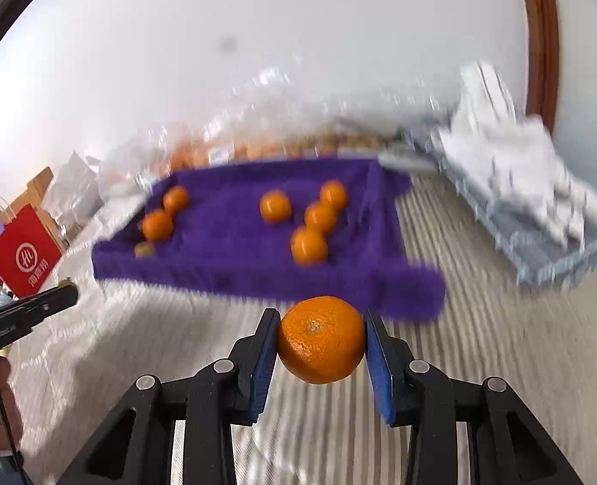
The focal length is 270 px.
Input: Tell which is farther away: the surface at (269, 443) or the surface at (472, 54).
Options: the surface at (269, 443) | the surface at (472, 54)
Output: the surface at (472, 54)
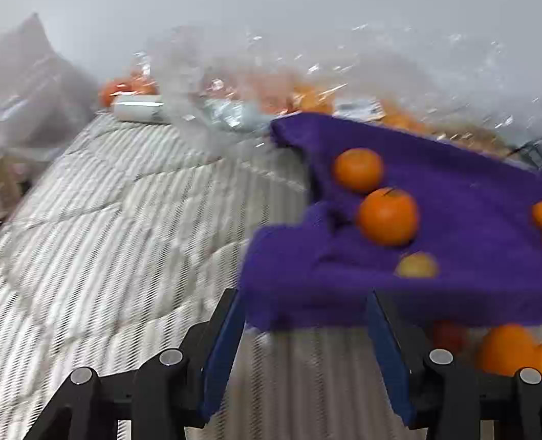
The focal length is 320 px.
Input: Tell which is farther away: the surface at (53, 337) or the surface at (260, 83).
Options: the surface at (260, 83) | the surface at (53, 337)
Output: the surface at (260, 83)
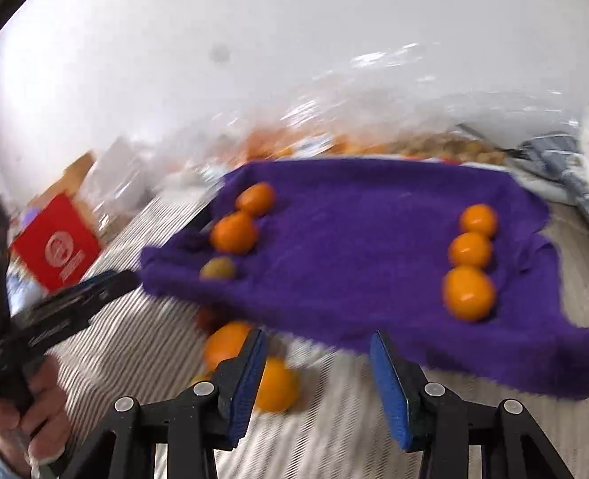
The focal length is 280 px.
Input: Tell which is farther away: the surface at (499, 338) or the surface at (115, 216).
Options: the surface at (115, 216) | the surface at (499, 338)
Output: the surface at (115, 216)
